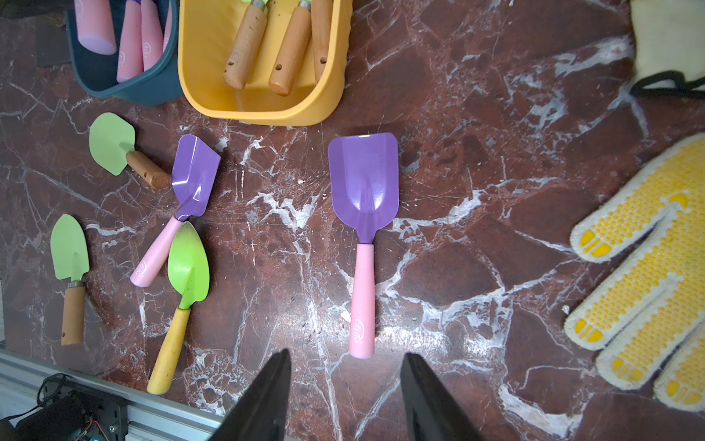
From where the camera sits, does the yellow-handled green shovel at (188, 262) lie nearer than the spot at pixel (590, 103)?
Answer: No.
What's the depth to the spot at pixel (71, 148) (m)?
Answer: 0.402 m.
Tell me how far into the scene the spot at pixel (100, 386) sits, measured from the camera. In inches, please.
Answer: 15.9 in.
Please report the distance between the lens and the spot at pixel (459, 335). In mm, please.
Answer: 241 mm.
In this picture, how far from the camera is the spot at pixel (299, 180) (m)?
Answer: 0.284 m.
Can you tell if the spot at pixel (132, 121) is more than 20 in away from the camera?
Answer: No.
